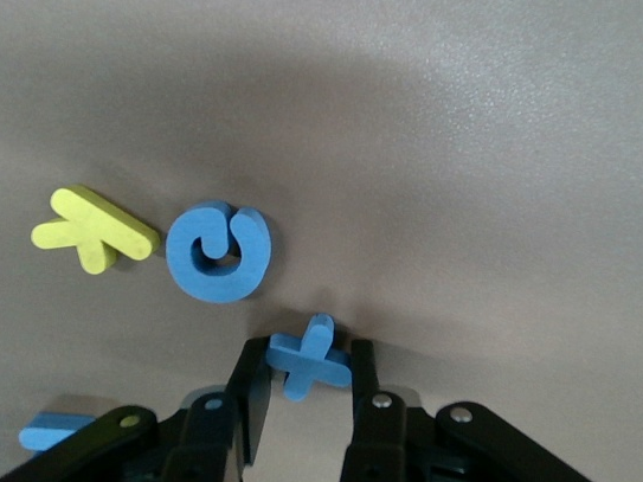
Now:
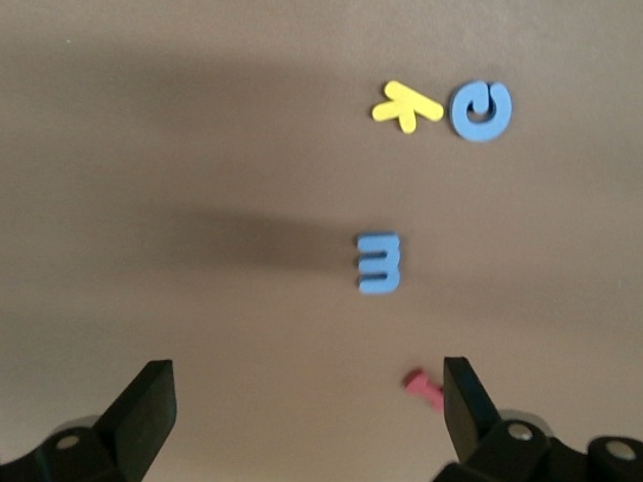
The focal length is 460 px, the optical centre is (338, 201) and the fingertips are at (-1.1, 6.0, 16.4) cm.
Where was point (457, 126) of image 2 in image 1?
[176, 274]
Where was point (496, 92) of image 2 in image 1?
[241, 228]
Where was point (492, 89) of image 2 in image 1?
[233, 221]
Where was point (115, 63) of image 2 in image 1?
out of view
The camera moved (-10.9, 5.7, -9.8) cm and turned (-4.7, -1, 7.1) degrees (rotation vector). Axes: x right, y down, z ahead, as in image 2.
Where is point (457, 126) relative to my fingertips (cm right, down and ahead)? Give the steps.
In image 1: (176, 274)
Lens distortion: small
With the camera's turn undone = (176, 274) rotated by (4.7, 1, -7.1) degrees = (194, 254)
Parallax in x = 194 - 457 = -263 px
Pixels from centre = 194 - 338 = -144 px
Depth = (focal length * move right - pixels from centre * move ahead) / parallax = (460 * (-10.9) - (-144) * (-9.8)) / (-263) = (-5014 - 1411.2) / (-263) = -6425.2 / (-263) = 24.4 cm
Right of the camera = (x - centre x) * depth / focal length = (457 - 338) * 24.4 / 460 = 6.3 cm
Down from the camera = (y - centre y) * depth / focal length = (126 - 201) * 24.4 / 460 = -4.0 cm
From the fingertips = (right, down, depth) - fingertips = (6.3, -4.0, 24.4) - (-1.1, 6.0, 16.4) = (7.4, -10.0, 8.0) cm
Would closing now pinch that exact spot? no
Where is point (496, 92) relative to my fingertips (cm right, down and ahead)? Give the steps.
In image 1: (241, 228)
Lens distortion: small
With the camera's turn undone = (241, 228) rotated by (4.7, 1, -7.1) degrees = (251, 202)
Parallax in x = 251 - 496 = -245 px
Pixels from centre = 251 - 338 = -87 px
Depth = (focal length * move right - pixels from centre * move ahead) / parallax = (460 * (-10.9) - (-87) * (-9.8)) / (-245) = (-5014 - 852.6) / (-245) = -5866.6 / (-245) = 23.9 cm
Right of the camera = (x - centre x) * depth / focal length = (496 - 338) * 23.9 / 460 = 8.2 cm
Down from the camera = (y - centre y) * depth / focal length = (92 - 201) * 23.9 / 460 = -5.7 cm
From the fingertips = (right, down, depth) - fingertips = (8.2, -5.7, 23.9) - (-1.1, 6.0, 16.4) = (9.3, -11.7, 7.5) cm
Would closing now pinch that exact spot? no
